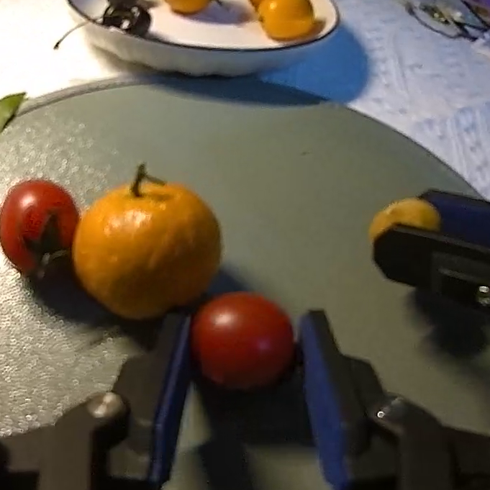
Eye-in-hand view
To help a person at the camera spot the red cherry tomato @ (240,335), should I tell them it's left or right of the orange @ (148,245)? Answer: Right.
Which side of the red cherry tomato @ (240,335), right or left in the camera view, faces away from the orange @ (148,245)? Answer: Right.
